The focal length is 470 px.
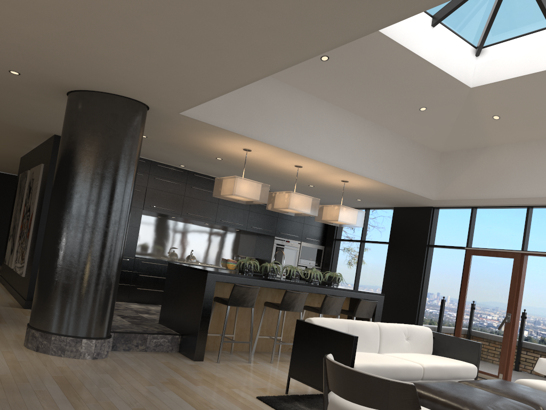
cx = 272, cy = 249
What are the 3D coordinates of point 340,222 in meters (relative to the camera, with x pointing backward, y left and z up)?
(-7.45, -1.08, 0.43)

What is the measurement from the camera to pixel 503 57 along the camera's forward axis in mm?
5784

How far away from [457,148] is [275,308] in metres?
4.07

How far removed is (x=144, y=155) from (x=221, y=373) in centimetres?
433

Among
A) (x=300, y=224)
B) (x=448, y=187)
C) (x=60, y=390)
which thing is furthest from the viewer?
(x=300, y=224)

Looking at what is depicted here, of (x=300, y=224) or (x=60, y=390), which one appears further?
(x=300, y=224)

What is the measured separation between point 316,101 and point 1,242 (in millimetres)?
11780

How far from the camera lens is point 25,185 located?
29.0ft

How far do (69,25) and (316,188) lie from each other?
18.4 feet

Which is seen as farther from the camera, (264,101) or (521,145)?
(521,145)

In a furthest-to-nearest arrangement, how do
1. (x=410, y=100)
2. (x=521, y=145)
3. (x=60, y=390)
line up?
(x=521, y=145)
(x=410, y=100)
(x=60, y=390)

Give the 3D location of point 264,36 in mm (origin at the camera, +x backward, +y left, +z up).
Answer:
(-3132, 59, 1419)

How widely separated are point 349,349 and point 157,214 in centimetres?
564

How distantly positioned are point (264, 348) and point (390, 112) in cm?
381

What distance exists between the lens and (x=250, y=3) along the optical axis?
2.76m

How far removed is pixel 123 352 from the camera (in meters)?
5.37

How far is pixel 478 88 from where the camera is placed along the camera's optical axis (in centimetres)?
610

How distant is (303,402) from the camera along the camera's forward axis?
441cm

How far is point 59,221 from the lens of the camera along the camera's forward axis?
4.86 m

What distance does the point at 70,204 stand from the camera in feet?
15.9

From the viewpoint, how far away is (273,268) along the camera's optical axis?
20.9 ft

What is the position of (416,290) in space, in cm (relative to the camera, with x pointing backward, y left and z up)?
(-853, -260, -73)

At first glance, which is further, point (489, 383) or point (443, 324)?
point (443, 324)
